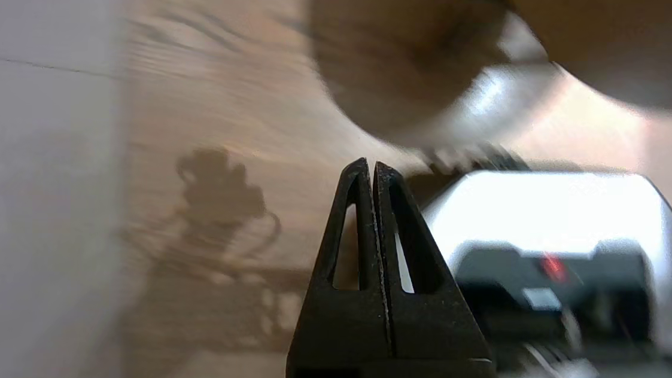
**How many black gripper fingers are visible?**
Two.

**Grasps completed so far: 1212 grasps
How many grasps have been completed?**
1212 grasps have been completed.

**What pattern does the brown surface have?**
A wood-grain look.

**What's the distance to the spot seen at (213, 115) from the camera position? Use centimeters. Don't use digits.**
seventy-four centimetres

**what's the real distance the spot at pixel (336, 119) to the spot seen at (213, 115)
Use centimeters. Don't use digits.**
twenty-three centimetres

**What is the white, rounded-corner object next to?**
It is next to the black gripper, on its right.

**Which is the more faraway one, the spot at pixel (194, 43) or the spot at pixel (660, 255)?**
the spot at pixel (194, 43)

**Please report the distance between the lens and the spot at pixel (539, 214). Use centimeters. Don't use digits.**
fifty-three centimetres

